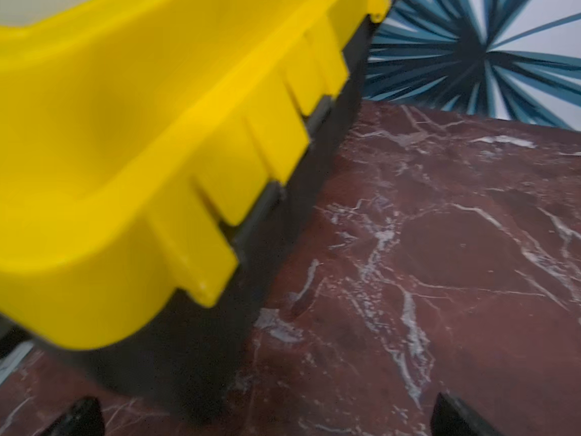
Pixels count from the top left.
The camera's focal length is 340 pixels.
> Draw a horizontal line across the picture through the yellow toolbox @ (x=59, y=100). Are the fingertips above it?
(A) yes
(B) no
B
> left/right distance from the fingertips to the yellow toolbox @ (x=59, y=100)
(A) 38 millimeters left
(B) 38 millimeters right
A
